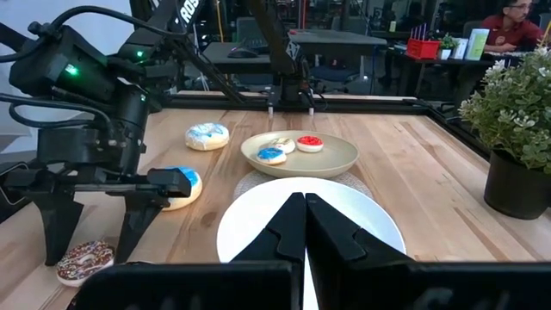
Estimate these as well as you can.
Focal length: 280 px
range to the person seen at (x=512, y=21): 2.36 m
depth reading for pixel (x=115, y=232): 0.33 m
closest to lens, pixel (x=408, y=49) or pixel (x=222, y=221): pixel (x=222, y=221)
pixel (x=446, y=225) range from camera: 0.35 m
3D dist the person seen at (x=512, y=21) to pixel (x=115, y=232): 3.22 m
